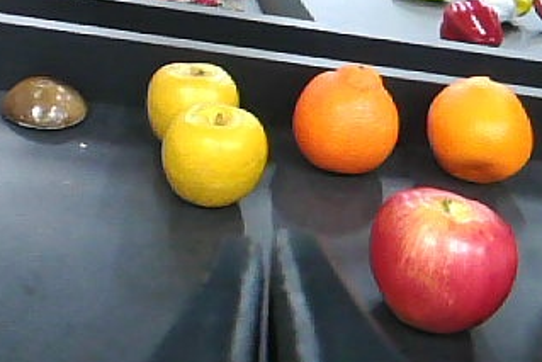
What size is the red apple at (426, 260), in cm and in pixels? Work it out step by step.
True span: about 9.5 cm
Edge pixels: (371, 260), (517, 260)
Apparent span = 517 - 371 = 146 px
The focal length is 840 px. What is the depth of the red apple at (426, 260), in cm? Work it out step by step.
Distance from the camera = focal length * true span / apparent span = 840 * 9.5 / 146 = 54.7 cm
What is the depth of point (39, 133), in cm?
74.0
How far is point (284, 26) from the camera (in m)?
0.915
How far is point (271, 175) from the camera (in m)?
0.743
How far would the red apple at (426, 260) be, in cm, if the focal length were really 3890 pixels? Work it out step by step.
Distance from the camera = focal length * true span / apparent span = 3890 * 9.5 / 146 = 253.1 cm
